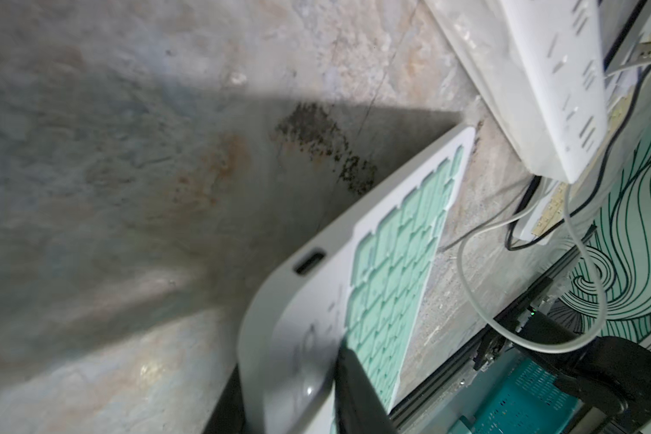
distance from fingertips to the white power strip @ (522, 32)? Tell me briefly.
The gap between the jaw tips and the white power strip @ (522, 32) is about 12.8 centimeters.
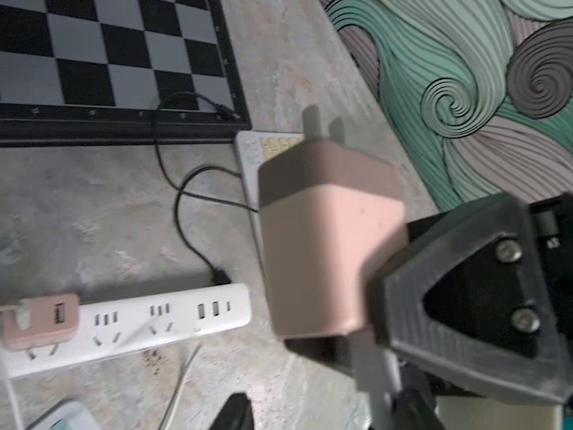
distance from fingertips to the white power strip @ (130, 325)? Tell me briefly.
The gap between the jaw tips and the white power strip @ (130, 325) is about 26.3 centimeters.
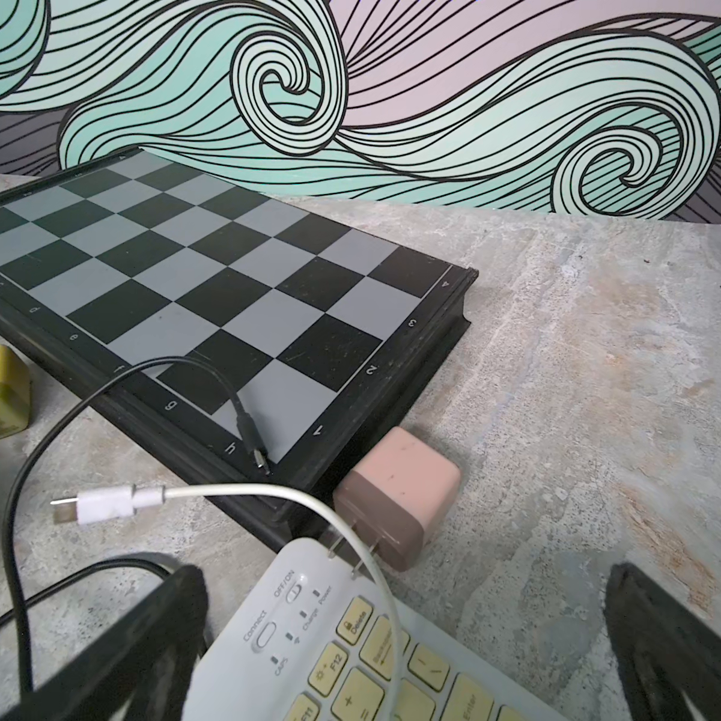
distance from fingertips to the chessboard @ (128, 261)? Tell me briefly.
The gap between the jaw tips and the chessboard @ (128, 261) is about 25.8 centimeters.
